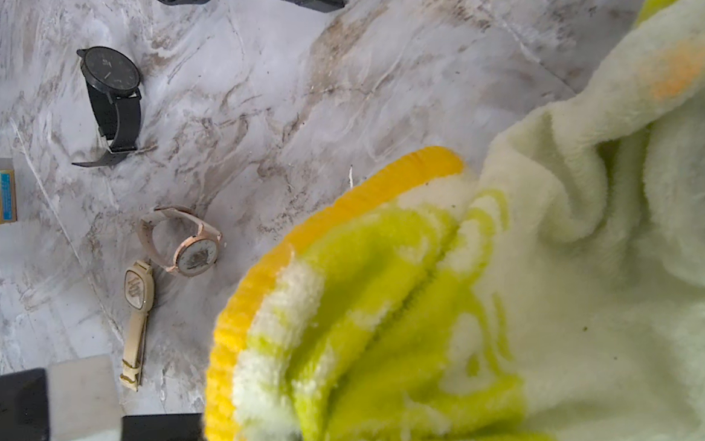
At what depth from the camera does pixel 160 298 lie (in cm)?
32.7

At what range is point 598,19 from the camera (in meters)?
0.160

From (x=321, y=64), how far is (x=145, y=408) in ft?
1.036

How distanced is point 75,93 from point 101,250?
141mm

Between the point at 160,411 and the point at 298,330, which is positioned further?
the point at 160,411

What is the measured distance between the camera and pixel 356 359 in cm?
8.8

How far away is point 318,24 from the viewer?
224mm

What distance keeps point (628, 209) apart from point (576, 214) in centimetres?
1.7

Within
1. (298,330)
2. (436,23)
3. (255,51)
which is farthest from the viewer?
(255,51)

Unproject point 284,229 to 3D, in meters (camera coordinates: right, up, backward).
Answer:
(-0.043, -0.005, -0.251)

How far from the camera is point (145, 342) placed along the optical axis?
0.345 meters

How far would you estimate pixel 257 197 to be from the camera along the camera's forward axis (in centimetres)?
26.1

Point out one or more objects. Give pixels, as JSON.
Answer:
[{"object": "yellow-green cloth", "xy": [579, 289]}]

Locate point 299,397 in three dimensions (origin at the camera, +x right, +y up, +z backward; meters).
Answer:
(-0.011, -0.034, -0.083)

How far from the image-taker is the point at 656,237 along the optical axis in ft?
0.424

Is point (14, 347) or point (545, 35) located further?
point (14, 347)

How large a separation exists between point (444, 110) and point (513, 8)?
48 millimetres

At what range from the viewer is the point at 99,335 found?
385 millimetres
